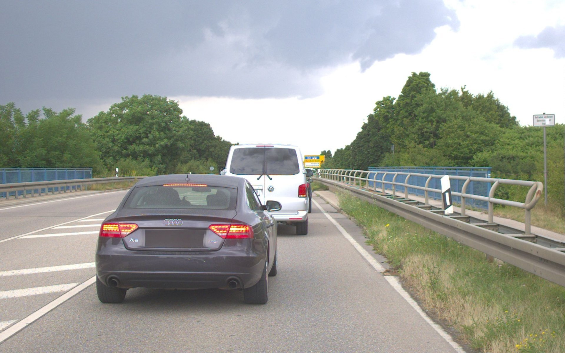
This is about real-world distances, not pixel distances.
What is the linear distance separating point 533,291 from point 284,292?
342 cm

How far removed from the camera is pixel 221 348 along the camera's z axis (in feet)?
27.6

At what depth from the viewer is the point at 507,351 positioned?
25.3 feet

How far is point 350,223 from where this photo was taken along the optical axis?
26432 mm

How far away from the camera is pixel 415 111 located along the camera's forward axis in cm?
6534

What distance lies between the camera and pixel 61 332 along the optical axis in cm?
924

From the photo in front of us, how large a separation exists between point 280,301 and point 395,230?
741cm

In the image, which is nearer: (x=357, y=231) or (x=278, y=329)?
(x=278, y=329)

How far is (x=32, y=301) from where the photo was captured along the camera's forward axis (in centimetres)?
1116

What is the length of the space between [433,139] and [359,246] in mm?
46783

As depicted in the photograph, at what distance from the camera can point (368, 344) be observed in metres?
8.59

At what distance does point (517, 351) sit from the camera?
7.56 m

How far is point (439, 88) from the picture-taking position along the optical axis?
6635 centimetres

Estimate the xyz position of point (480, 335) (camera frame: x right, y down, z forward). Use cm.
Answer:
(168, 135, 846)

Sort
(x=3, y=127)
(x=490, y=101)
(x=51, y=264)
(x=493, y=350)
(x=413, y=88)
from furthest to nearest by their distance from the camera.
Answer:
1. (x=490, y=101)
2. (x=413, y=88)
3. (x=3, y=127)
4. (x=51, y=264)
5. (x=493, y=350)

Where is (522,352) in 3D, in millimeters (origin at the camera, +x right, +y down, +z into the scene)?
(1818, 1338, 7579)

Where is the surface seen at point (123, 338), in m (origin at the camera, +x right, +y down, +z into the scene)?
(-1.39, 1.45, 8.90)

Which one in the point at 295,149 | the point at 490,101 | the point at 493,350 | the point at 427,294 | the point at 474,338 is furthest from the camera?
the point at 490,101

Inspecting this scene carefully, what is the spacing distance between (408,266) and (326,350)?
19.6ft

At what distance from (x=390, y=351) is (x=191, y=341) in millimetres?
1762

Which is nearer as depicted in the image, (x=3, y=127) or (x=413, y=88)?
(x=3, y=127)

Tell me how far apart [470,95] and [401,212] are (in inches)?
2290

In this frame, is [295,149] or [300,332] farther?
[295,149]
